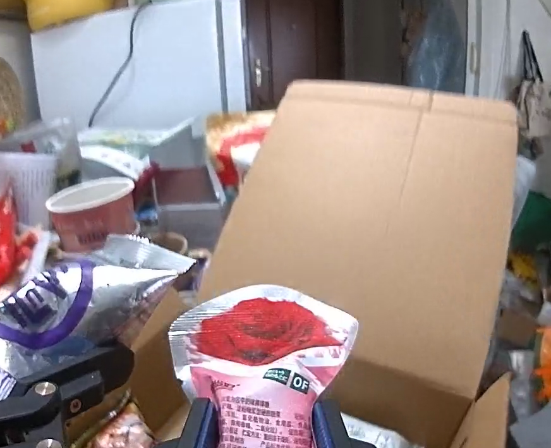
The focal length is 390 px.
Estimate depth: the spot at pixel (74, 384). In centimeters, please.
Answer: It's about 10.7 centimeters away.
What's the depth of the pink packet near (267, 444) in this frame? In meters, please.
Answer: Roughly 0.097 meters.
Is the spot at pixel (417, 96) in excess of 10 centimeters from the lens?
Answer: Yes
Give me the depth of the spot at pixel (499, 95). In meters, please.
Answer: It's roughly 1.555 meters from the lens.
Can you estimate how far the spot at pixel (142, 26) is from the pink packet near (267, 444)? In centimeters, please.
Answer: Straight line: 90.0 centimeters.
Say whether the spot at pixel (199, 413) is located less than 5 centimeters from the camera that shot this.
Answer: No
